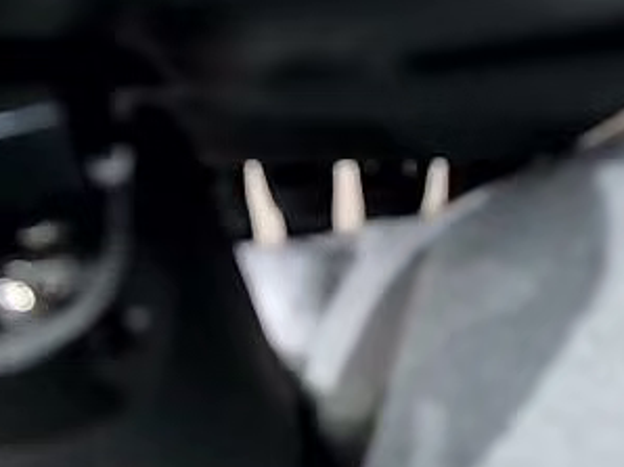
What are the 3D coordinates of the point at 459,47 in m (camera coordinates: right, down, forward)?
(0.013, -0.017, 0.057)

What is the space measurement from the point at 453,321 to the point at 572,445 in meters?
0.02

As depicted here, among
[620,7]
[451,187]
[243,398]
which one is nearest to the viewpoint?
[620,7]

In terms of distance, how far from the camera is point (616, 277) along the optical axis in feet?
0.28

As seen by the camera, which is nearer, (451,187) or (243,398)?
(243,398)

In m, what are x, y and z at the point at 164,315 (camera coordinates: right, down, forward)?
(-0.015, 0.009, 0.069)

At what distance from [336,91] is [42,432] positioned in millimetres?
46

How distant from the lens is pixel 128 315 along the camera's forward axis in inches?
2.60

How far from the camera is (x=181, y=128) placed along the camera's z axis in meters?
0.07

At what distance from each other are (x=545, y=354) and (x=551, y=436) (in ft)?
0.04

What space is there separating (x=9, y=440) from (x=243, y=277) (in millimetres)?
30

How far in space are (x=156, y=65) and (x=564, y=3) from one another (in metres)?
0.04

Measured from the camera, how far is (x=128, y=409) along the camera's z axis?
69mm

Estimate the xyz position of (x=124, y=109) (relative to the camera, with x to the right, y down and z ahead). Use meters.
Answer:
(-0.018, -0.012, 0.067)

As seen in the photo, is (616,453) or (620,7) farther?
(616,453)

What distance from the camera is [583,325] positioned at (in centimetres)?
8.6

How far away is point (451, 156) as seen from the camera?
3.16 inches

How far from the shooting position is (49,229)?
69mm

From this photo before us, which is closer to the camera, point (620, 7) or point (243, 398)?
point (620, 7)

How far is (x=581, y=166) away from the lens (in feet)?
0.31

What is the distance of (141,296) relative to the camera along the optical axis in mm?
67

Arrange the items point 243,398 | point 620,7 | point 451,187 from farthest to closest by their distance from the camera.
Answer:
point 451,187 > point 243,398 > point 620,7
